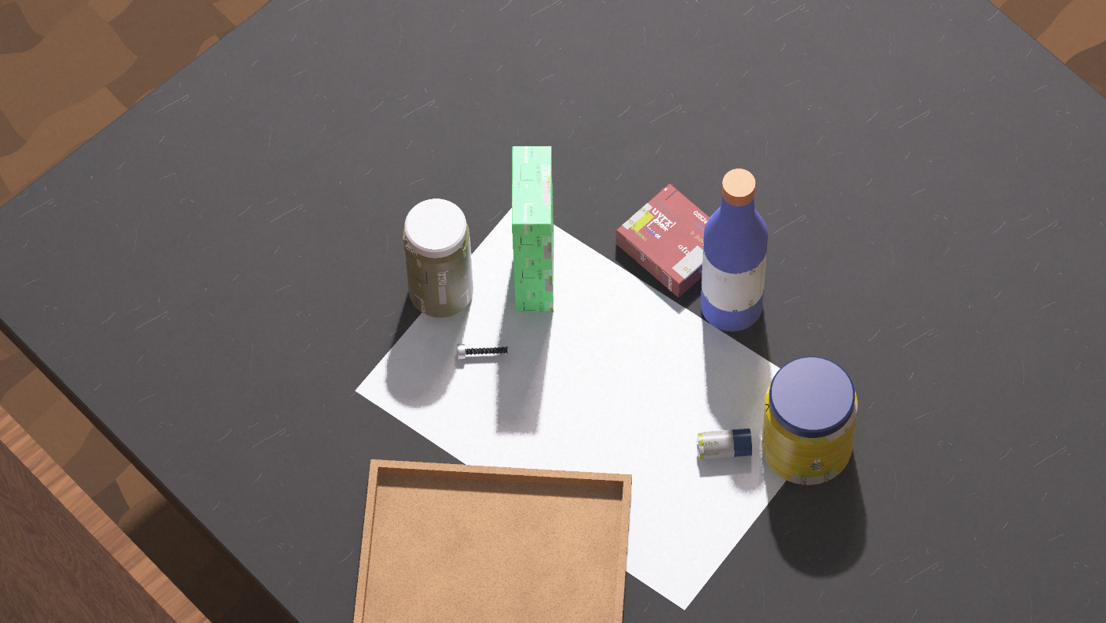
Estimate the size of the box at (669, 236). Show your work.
Real size ≈ 8.4 cm
Edge pixels: (639, 210), (702, 264)
Size in pixels = √((702 - 639)² + (264 - 210)²) = 83 px
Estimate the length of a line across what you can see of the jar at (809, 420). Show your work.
Real size ≈ 8.4 cm
Edge pixels: (764, 416), (854, 424)
Size in pixels = √((854 - 764)² + (424 - 416)²) = 90 px
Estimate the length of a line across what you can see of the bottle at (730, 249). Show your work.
Real size ≈ 5.9 cm
Edge pixels: (703, 247), (766, 252)
Size in pixels = √((766 - 703)² + (252 - 247)²) = 63 px
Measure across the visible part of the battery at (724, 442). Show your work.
Real size ≈ 5.2 cm
Edge pixels: (696, 445), (752, 441)
Size in pixels = √((752 - 696)² + (445 - 441)²) = 56 px
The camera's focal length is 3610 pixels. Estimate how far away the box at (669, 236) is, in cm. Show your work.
Depth = focal length · real size / size in pixels = 3610 · 8.4 / 83 = 365.3 cm
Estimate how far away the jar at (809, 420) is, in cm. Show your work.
Depth = focal length · real size / size in pixels = 3610 · 8.4 / 90 = 336.9 cm
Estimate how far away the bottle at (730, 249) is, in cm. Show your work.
Depth = focal length · real size / size in pixels = 3610 · 5.9 / 63 = 338.1 cm
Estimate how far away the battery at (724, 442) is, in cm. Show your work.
Depth = focal length · real size / size in pixels = 3610 · 5.2 / 56 = 335.2 cm
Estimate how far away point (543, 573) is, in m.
3.363
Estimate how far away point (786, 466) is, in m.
3.378
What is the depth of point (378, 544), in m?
3.380
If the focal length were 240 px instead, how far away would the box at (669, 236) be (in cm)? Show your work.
Depth = focal length · real size / size in pixels = 240 · 8.4 / 83 = 24.3 cm
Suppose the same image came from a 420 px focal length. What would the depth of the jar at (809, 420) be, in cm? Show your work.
Depth = focal length · real size / size in pixels = 420 · 8.4 / 90 = 39.2 cm
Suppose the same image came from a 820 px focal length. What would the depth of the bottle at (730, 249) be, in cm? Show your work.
Depth = focal length · real size / size in pixels = 820 · 5.9 / 63 = 76.8 cm
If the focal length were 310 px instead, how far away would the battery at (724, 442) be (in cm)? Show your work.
Depth = focal length · real size / size in pixels = 310 · 5.2 / 56 = 28.8 cm
